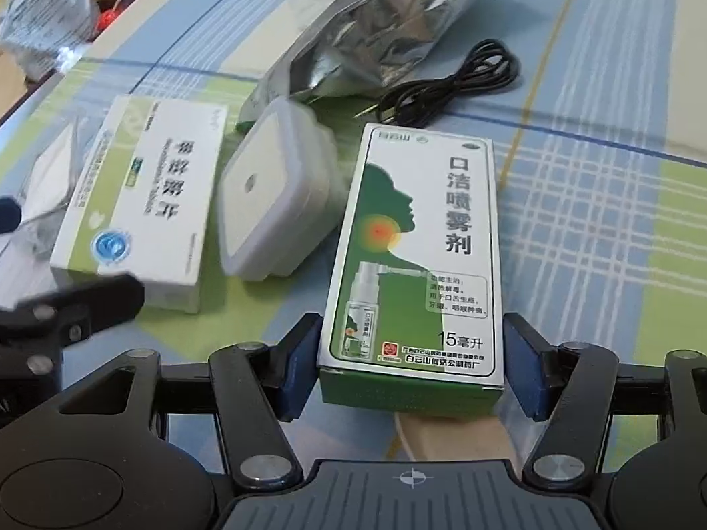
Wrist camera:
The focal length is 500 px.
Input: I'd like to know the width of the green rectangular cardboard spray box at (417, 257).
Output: 48 mm.
